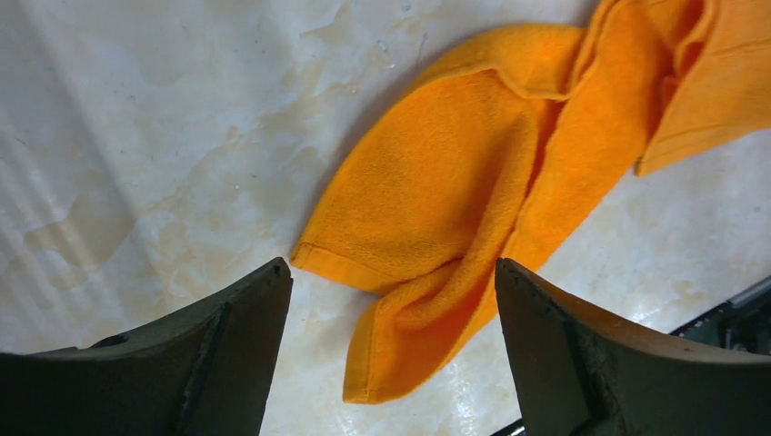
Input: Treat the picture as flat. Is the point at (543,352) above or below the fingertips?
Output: below
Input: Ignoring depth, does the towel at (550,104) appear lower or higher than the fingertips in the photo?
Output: higher
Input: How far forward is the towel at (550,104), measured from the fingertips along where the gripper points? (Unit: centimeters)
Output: 11.5 cm
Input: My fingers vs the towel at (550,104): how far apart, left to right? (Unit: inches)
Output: right 3.6 in
